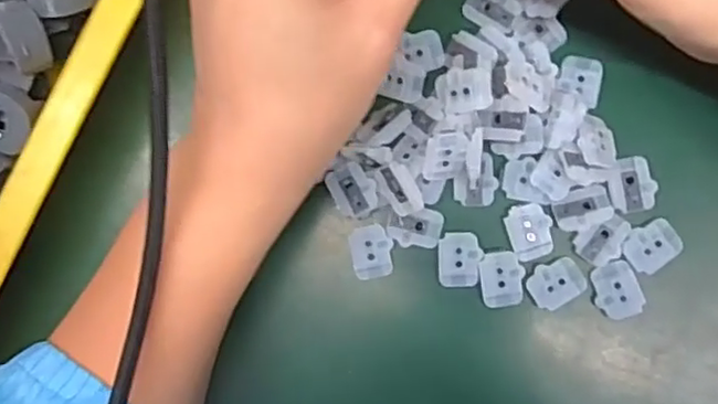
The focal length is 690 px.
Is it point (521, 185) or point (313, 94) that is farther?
point (521, 185)

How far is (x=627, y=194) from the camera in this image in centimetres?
27.1

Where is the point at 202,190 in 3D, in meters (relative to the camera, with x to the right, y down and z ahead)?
(-0.051, -0.004, 0.222)

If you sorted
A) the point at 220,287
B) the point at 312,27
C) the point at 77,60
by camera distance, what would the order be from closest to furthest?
the point at 312,27
the point at 220,287
the point at 77,60

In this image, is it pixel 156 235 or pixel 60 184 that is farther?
pixel 60 184

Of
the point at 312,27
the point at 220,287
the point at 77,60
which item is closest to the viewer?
the point at 312,27

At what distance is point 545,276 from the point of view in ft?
0.891

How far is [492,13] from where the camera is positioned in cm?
27.5

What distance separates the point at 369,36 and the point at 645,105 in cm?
12.7

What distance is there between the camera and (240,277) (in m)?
0.234

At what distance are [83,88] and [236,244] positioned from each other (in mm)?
91

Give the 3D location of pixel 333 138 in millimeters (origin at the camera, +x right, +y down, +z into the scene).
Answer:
(-8, -20, 222)

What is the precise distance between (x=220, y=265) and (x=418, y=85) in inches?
4.23

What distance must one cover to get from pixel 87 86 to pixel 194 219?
7.7cm

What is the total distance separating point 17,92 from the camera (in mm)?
255

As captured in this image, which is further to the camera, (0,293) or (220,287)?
(0,293)

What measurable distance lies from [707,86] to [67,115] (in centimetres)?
24.8

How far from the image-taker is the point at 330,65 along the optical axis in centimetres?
21.0

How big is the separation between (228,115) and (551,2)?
0.137 metres

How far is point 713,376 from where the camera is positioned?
269mm

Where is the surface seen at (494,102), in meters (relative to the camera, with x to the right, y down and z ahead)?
(0.052, -0.038, 0.264)

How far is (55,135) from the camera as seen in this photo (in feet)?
0.841

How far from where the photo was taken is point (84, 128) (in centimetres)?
25.8
